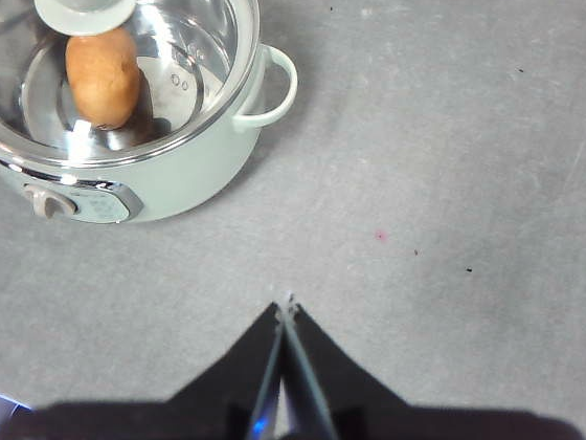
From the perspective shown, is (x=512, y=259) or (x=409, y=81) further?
(x=409, y=81)

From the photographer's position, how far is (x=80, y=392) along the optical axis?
0.403 meters

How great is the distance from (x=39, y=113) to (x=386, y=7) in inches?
15.44

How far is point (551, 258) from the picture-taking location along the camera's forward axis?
0.470 m

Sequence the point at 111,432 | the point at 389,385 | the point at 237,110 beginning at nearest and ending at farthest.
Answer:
the point at 111,432 → the point at 237,110 → the point at 389,385

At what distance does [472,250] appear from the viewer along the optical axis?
18.38 inches

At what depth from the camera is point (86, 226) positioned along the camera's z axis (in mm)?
449

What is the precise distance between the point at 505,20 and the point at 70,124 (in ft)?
1.614

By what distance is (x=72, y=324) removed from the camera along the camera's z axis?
42.0 cm

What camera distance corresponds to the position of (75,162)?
0.322 meters

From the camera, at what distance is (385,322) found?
0.439 metres

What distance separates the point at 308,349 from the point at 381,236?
0.376m

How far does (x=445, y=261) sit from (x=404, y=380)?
0.120 meters

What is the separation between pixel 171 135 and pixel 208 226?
0.453 feet

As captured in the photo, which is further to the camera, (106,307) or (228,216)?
(228,216)

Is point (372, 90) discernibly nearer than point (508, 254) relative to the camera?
No

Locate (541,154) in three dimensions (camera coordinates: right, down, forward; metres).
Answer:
(0.263, -0.069, 0.505)

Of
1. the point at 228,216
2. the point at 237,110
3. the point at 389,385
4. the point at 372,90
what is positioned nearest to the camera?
the point at 237,110

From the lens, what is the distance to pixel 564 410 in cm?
42.5

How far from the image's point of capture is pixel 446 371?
0.429m

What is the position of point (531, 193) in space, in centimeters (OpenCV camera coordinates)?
(24.5, -2.7, 49.0)

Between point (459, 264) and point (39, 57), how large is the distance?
43.2 centimetres

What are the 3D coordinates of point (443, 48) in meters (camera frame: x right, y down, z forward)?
(0.171, -0.195, 0.541)
